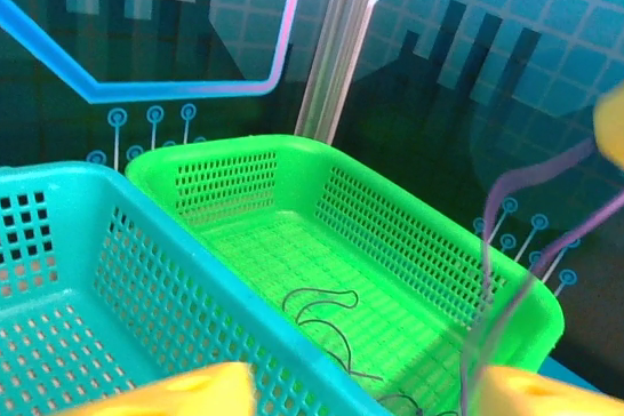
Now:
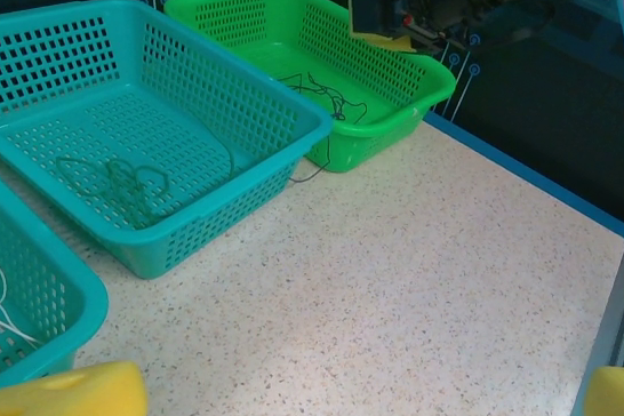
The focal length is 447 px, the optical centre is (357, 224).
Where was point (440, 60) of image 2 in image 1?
[515, 257]
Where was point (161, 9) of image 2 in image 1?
[126, 166]
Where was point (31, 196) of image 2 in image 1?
out of view
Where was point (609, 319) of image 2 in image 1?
out of view
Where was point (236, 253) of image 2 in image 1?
out of view
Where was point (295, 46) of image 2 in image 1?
[311, 217]
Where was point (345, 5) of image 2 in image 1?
[382, 170]
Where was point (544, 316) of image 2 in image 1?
out of view
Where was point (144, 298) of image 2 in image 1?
out of view
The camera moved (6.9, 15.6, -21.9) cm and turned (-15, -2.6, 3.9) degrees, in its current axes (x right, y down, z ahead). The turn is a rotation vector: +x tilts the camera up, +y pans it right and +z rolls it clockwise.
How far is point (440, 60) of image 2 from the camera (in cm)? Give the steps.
Same point in image 1: (515, 257)
Lens distortion: small
Without the rotation = (515, 257) rotated by (15, 2.6, -3.9) degrees = (539, 126)
Shift in x = 539 - 440 = 99 px
Pixels from centre = 539 - 357 = 182 px
Depth = (focal length * move right - pixels from centre * move ahead) / shift = (447 * 6.9 - 182 * (-21.9)) / 99 = (3084.3 - (-3985.8)) / 99 = 7070.1 / 99 = 71.4 cm
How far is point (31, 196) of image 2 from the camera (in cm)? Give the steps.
Same point in image 1: out of view, so can't triangulate
Depth ~ 44.3 cm
